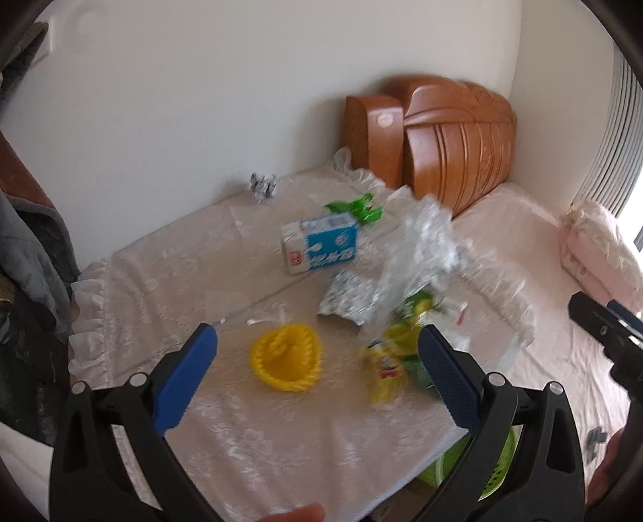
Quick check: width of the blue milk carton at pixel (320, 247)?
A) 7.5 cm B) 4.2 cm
A)

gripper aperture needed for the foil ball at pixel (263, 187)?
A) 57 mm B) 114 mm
A)

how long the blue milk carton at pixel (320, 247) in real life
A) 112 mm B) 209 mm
A)

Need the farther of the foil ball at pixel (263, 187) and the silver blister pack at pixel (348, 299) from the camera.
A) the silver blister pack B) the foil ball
B)

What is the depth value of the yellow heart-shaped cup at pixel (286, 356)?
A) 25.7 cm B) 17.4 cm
A)

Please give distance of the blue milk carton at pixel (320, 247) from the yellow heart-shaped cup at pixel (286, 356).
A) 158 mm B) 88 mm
A)

